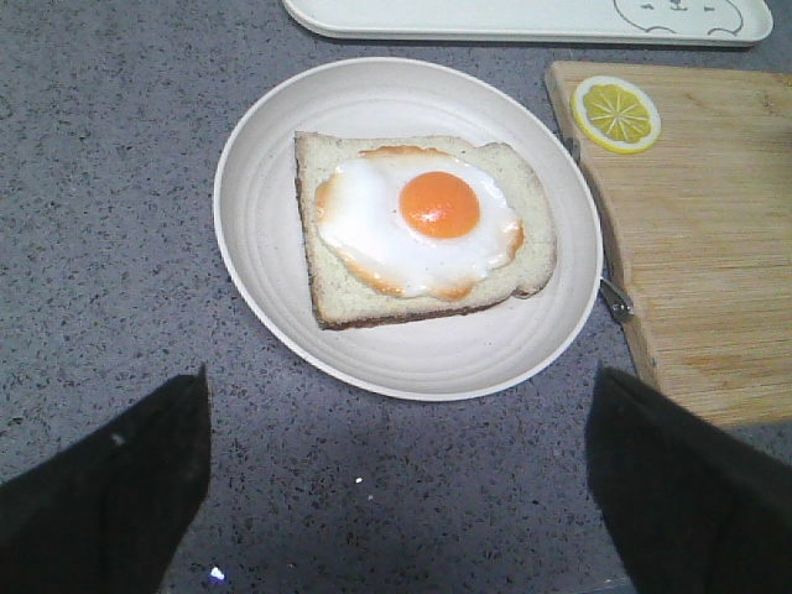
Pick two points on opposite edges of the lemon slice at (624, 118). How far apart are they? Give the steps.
Actual span ≈ 6.1 cm
Edge pixels: (572, 93), (659, 136)
Span in the image = √((659 − 572)² + (136 − 93)²) = 97 px
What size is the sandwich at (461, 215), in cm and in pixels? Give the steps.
Actual span ≈ 13.5 cm
Edge pixels: (304, 232), (548, 206)
Span in the image = √((548 − 304)² + (232 − 206)²) = 245 px
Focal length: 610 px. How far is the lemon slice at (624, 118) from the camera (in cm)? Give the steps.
Depth = focal length × actual span ÷ span in the image = 610 × 6.1 ÷ 97 = 38.4 cm
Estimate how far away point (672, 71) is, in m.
0.419
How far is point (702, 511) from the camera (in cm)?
7.6
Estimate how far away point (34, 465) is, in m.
0.240
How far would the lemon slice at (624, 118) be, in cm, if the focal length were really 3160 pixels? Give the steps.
Depth = focal length × actual span ÷ span in the image = 3160 × 6.1 ÷ 97 = 198.7 cm
